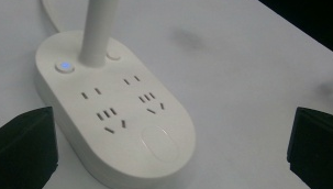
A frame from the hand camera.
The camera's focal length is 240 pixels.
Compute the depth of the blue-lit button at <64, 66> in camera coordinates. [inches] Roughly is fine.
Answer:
8 in
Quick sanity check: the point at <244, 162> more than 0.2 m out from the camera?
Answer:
Yes
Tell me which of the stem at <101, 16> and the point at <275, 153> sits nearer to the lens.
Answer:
The stem at <101, 16>
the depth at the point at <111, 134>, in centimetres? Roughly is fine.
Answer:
18 cm
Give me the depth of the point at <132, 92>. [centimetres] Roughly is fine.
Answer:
21 cm
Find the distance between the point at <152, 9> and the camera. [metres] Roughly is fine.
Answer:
0.41 m
